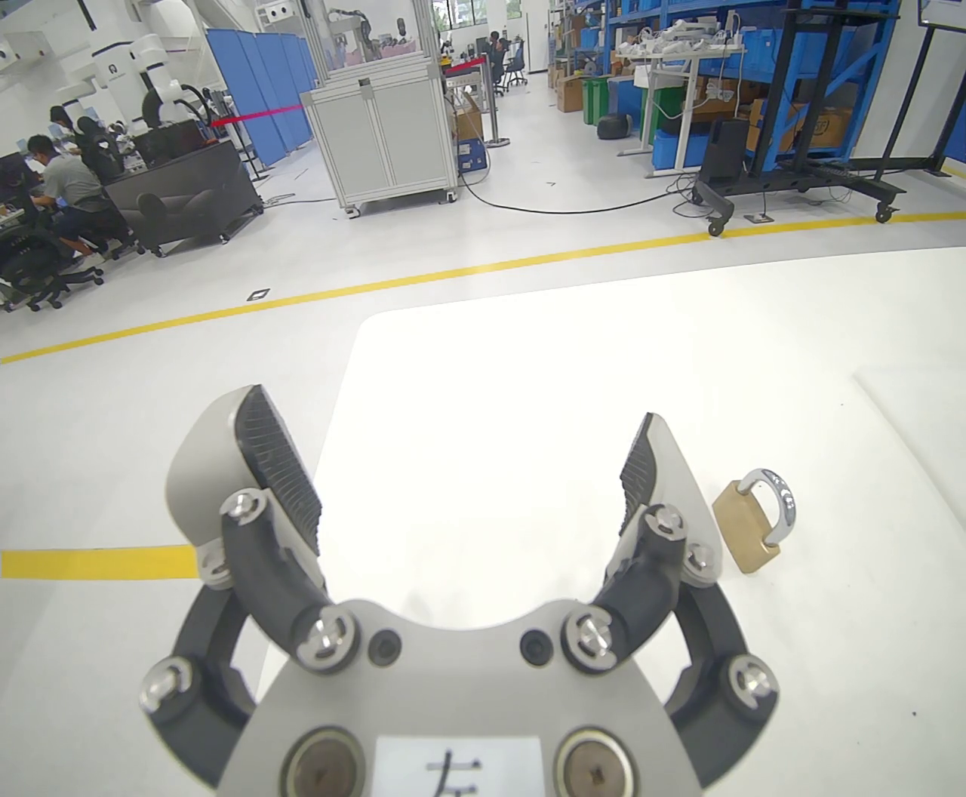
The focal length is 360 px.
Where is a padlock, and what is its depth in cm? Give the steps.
Pixel: (752, 540)
Edge pixels: (739, 481), (778, 554)
Size in the image = sqrt((778 - 739)**2 + (554 - 481)**2) = 83 px
Real size ~ 4.3 cm
Distance = focal length * real size / size in the image = 360 * 4.3 / 83 = 18.7 cm
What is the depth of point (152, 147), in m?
2.722
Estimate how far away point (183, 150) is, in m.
2.812
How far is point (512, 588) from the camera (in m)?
0.222
